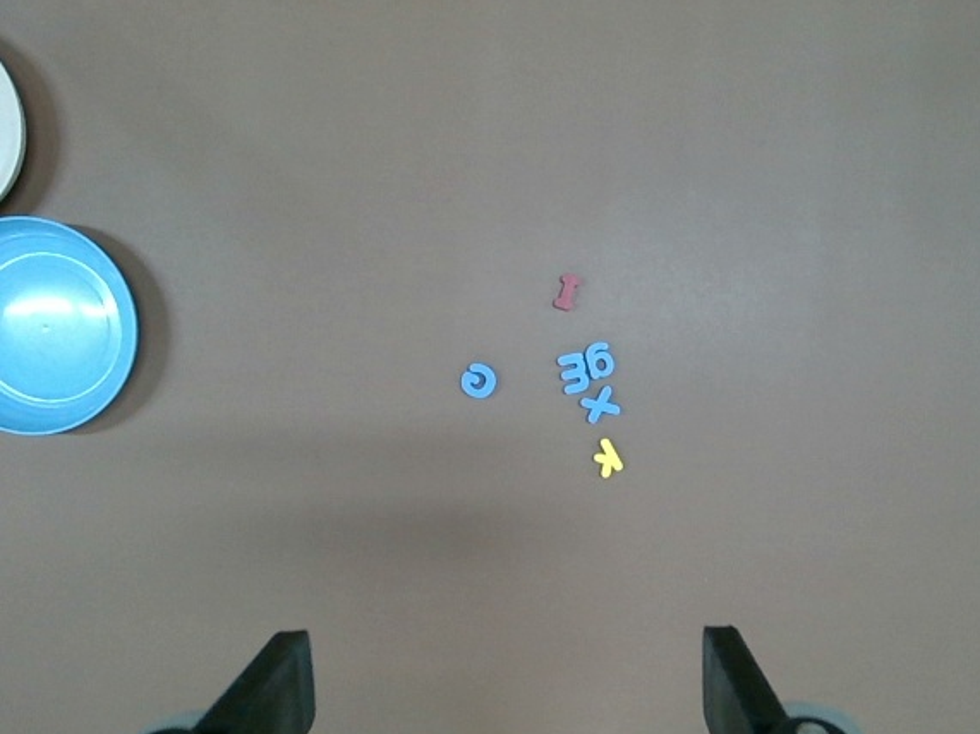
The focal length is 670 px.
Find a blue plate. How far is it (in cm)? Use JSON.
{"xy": [66, 304], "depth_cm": 61.3}
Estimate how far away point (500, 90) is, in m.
0.606
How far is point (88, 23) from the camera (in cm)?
60.4
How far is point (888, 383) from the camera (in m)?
0.622
